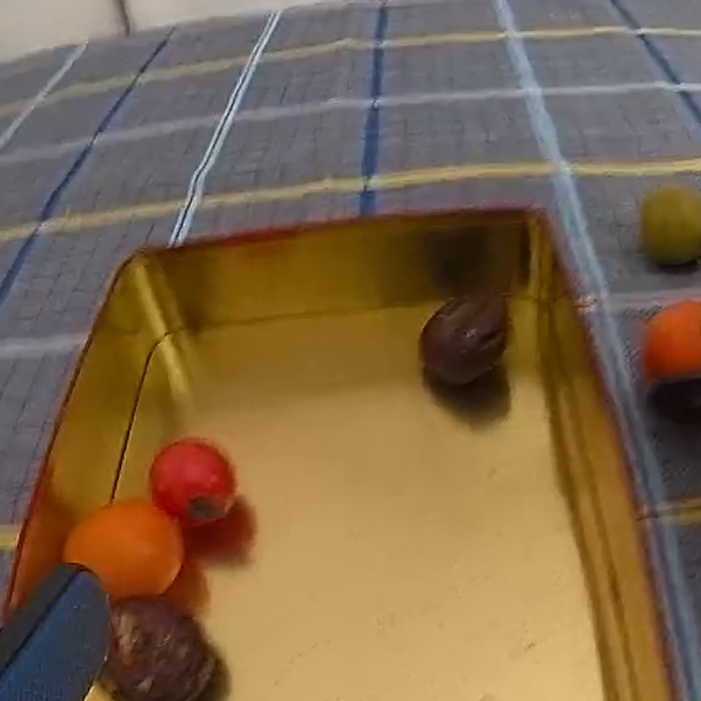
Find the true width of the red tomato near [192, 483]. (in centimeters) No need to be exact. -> 3 cm
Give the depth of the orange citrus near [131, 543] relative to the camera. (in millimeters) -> 218 mm
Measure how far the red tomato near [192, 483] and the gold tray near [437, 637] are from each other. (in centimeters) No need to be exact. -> 9 cm
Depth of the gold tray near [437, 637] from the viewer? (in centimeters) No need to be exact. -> 22 cm
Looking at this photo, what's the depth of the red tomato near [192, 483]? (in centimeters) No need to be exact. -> 24 cm
